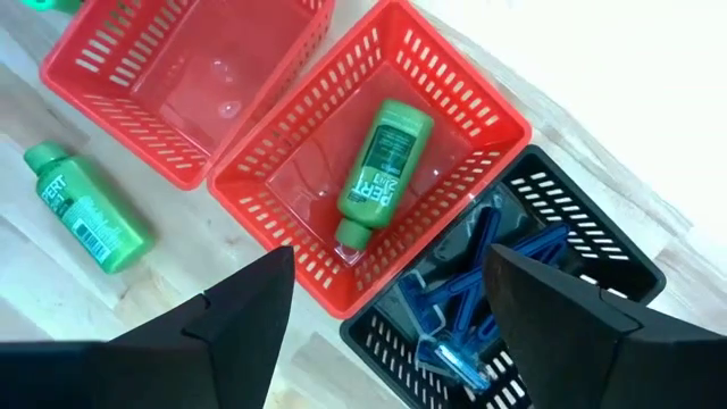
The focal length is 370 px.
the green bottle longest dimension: 4 in.
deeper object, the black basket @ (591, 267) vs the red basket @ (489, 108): The black basket.
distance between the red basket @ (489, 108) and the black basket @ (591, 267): 5 in.
